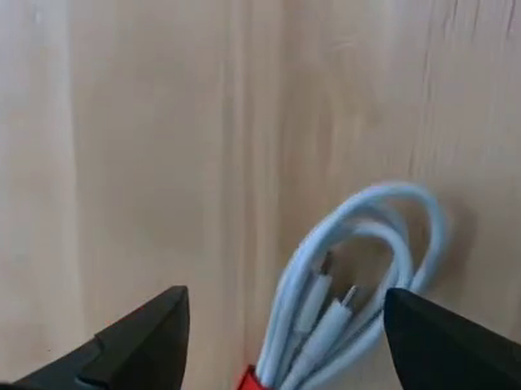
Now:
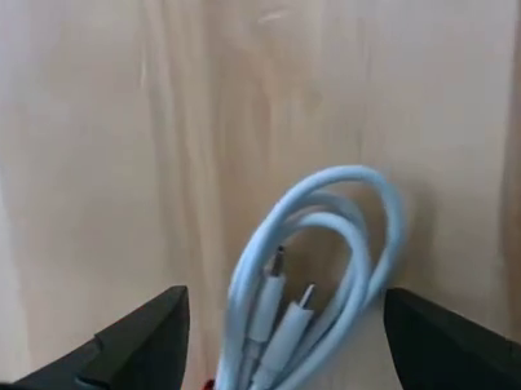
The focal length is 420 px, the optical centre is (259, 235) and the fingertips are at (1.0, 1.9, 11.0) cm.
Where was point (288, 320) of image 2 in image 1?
[330, 316]
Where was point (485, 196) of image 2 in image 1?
out of view
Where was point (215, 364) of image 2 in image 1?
[258, 352]
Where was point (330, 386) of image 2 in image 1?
[360, 379]
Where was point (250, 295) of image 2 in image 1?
[298, 291]
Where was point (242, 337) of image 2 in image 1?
[287, 328]
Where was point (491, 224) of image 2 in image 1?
out of view
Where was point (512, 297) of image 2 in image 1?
out of view
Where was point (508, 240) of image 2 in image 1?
out of view
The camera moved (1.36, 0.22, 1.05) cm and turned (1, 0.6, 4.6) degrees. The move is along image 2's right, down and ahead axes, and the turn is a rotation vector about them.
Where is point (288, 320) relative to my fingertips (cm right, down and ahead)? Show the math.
Same point in image 1: (330, 316)
Lens distortion: small
Corrected for the turn = (330, 316) rotated by (-1, -0.6, -4.6) degrees = (332, 318)
Parallax in x = 332 − 288 = 44 px
Pixels from centre = 332 − 259 = 73 px
Depth = (focal length × move right − pixels from centre × move ahead) / parallax = (420 × 1.36 − 73 × 1.05) / 44 = (571.2 − 76.65) / 44 = 494.55 / 44 = 11.2 cm
Right of the camera = (x − centre x) × depth / focal length = (288 − 259) × 11.2 / 420 = 0.8 cm
Down from the camera = (y − centre y) × depth / focal length = (320 − 235) × 11.2 / 420 = 2.3 cm
From the fingertips = (right, down, depth) − fingertips = (0.8, 2.3, 11.2) − (1.0, 1.9, 11.0) = (-0.2, 0.4, 0.2) cm
If I closed now, would that point be between the fingertips? yes
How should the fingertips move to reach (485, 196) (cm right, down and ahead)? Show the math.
Same point in image 1: out of view, so can't triangulate
Depth ≈ 10.0 cm
Right of the camera = (x − centre x) × depth / focal length = (485 − 259) × 10.0 / 420 = 5.4 cm
Down from the camera = (y − centre y) × depth / focal length = (196 − 235) × 10.0 / 420 = -0.9 cm
From the fingertips = (right, down, depth) − fingertips = (5.4, -0.9, 10.0) − (1.0, 1.9, 11.0) = (4.4, -2.8, -1.0) cm
If I closed now, would that point be between the fingertips? no
